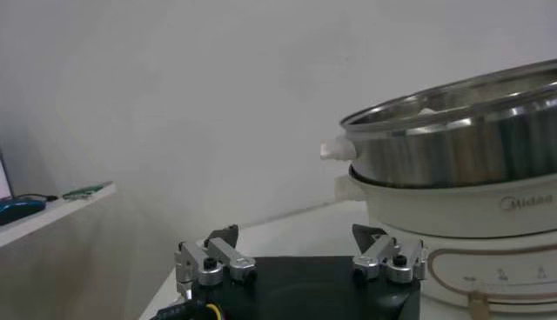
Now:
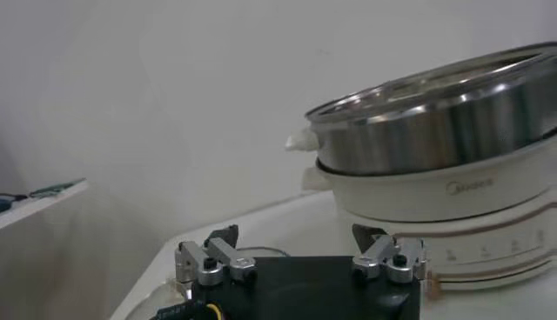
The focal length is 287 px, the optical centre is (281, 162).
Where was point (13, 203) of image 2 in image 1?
[46, 203]
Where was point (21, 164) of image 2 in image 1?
[52, 166]
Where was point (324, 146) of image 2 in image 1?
[361, 156]
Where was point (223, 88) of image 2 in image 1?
[249, 94]
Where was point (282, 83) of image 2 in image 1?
[308, 91]
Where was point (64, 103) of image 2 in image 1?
[95, 107]
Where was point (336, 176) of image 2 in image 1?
[373, 186]
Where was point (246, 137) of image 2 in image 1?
[271, 144]
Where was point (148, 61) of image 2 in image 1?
[176, 67]
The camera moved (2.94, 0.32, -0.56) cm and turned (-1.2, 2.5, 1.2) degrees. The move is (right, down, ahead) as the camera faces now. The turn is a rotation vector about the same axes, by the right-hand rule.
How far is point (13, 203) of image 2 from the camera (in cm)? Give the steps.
Same point in image 1: (46, 203)
Lens distortion: small
With the camera's turn undone = (46, 203) rotated by (1.2, -2.5, -1.2) degrees = (26, 204)
Disparity in x = 26 - 13 = 13 px
Pixels from centre = 26 - 281 = -255 px
Depth = (focal length × move right - pixels from centre × move ahead) / disparity = (287 × 2.94 - (-255) × (-0.56)) / 13 = (843.78 - 142.8) / 13 = 700.98 / 13 = 53.9 cm
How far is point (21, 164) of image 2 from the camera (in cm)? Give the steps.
Same point in image 1: (52, 166)
Lens distortion: small
With the camera's turn undone = (52, 166) rotated by (1.2, -2.5, -1.2) degrees = (31, 165)
Disparity in x = 31 - 21 = 10 px
Pixels from centre = 31 - 281 = -250 px
Depth = (focal length × move right - pixels from centre × move ahead) / disparity = (287 × 2.94 - (-250) × (-0.56)) / 10 = (843.78 - 140) / 10 = 703.78 / 10 = 70.4 cm
